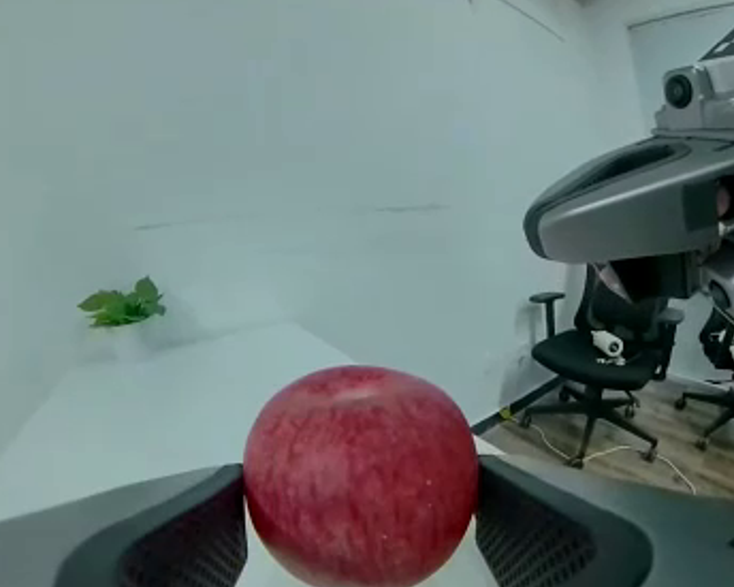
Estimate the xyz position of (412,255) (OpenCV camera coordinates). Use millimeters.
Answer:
(159, -133, 1105)

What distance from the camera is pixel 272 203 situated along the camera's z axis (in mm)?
842

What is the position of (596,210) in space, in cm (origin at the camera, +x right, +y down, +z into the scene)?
(10.1, -3.7, 12.4)

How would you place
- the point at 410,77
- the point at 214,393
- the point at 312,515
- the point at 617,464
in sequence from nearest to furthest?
the point at 312,515
the point at 214,393
the point at 410,77
the point at 617,464

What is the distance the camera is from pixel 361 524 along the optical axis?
59 mm

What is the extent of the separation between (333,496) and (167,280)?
835mm

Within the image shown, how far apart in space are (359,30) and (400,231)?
68.3cm

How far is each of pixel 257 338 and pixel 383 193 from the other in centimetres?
59.6

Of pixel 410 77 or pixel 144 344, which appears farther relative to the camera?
pixel 410 77

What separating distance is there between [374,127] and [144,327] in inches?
34.25

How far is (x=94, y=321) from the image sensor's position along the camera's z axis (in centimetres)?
56.3

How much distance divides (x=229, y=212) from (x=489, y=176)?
1019mm

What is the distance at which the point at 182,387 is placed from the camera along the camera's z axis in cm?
50.6

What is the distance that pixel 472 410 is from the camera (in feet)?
4.608

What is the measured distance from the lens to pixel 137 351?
0.621 m

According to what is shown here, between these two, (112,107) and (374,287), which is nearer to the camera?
(112,107)

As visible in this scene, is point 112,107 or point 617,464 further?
point 617,464

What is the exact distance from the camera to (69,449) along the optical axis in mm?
304

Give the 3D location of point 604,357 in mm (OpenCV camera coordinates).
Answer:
(993, 257, 1162)

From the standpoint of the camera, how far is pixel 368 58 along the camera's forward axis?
91.9cm

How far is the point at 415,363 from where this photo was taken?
3.859 feet

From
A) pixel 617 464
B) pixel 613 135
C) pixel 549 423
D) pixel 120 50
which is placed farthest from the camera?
pixel 613 135

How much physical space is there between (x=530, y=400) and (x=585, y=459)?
1.558 ft
